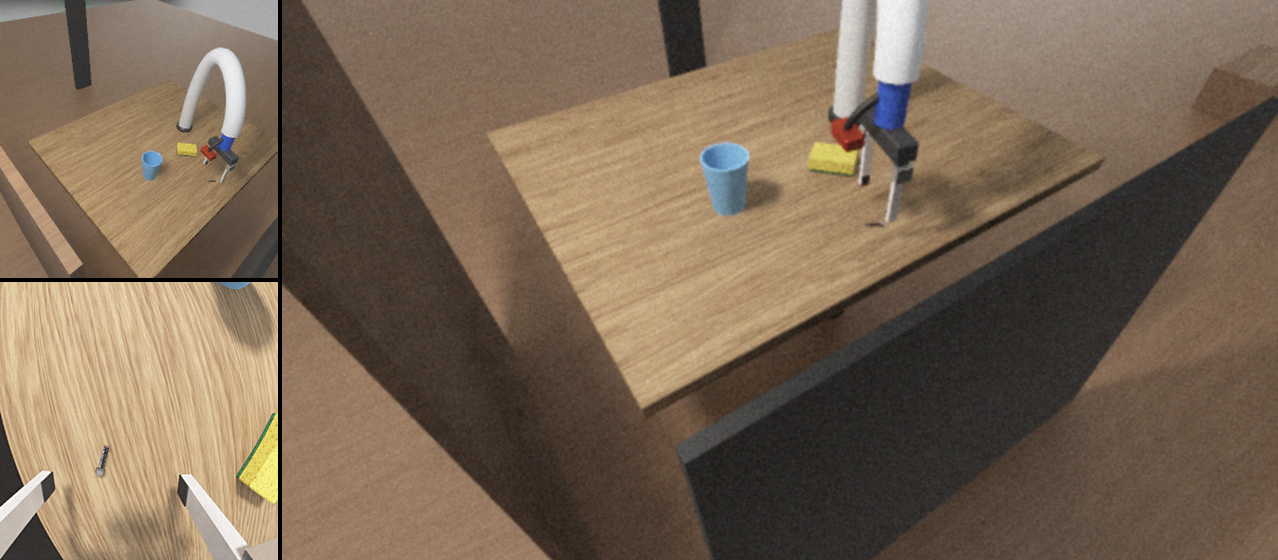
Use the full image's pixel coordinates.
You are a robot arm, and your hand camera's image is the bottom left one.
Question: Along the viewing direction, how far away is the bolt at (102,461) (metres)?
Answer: 0.175

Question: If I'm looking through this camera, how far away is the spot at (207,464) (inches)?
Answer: 7.5

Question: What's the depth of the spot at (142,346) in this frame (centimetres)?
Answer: 17.2

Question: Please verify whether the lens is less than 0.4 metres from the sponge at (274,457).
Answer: Yes.

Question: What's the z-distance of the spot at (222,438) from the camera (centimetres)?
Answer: 18.7

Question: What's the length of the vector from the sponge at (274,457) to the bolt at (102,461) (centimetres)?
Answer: 18.5

